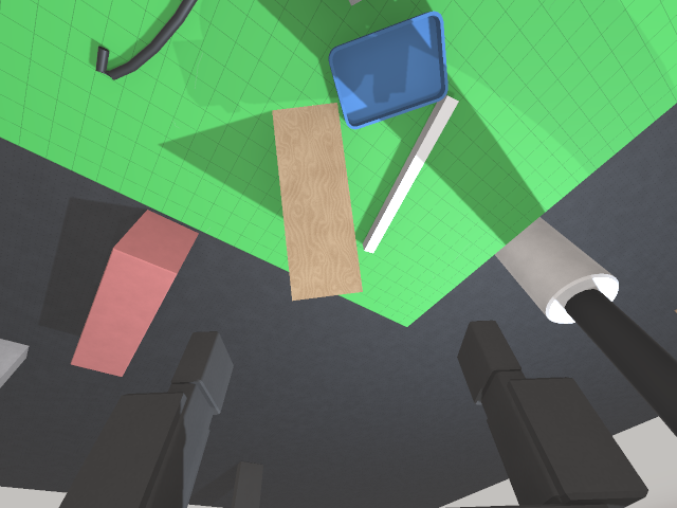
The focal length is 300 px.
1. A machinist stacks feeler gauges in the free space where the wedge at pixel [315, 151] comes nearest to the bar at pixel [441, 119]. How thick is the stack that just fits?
27 millimeters
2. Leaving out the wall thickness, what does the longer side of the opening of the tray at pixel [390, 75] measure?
78 millimeters
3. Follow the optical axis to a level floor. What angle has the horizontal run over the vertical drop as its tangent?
37°
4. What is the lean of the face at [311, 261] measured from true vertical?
46°
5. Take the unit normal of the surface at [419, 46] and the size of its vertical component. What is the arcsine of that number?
90°
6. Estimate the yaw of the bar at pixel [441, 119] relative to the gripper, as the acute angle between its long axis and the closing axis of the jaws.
66°
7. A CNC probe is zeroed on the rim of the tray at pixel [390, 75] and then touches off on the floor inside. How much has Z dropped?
9 millimeters
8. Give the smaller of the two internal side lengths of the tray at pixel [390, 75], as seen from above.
53 millimeters
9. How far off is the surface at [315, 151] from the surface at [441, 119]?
107 millimeters
